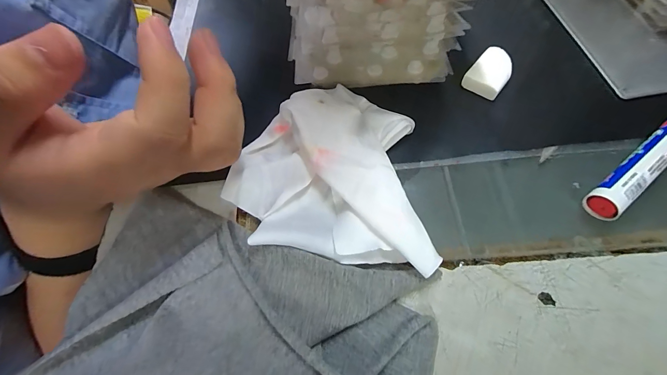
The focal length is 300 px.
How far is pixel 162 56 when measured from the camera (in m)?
0.111

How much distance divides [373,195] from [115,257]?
147 millimetres

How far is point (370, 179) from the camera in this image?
16.5cm

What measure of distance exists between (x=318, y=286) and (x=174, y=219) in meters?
0.096

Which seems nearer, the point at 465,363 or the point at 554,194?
the point at 465,363

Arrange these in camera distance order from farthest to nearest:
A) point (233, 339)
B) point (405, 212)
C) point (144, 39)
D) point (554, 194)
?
point (554, 194)
point (405, 212)
point (233, 339)
point (144, 39)

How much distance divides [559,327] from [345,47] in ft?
0.644

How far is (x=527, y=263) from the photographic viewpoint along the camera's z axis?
0.161m

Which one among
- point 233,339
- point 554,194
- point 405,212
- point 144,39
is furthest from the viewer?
point 554,194

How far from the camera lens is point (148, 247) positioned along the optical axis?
0.568 feet

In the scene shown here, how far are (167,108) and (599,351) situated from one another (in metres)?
0.214

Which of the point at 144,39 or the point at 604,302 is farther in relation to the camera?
the point at 604,302

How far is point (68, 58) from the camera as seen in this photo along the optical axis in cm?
11.1

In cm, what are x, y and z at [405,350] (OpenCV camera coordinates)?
(3.4, 7.7, 14.3)

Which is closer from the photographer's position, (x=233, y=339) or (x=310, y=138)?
(x=233, y=339)

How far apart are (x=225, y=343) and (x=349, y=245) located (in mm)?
72

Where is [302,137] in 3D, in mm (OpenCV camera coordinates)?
(-18, -28, 172)

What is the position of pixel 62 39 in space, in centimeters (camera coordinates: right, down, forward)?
(-9.6, -5.3, 10.8)

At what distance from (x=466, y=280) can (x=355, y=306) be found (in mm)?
60

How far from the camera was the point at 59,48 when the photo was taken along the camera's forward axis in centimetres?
10.9

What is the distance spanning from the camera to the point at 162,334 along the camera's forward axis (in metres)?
0.136

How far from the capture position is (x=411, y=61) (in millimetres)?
208

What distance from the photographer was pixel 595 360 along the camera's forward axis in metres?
0.139
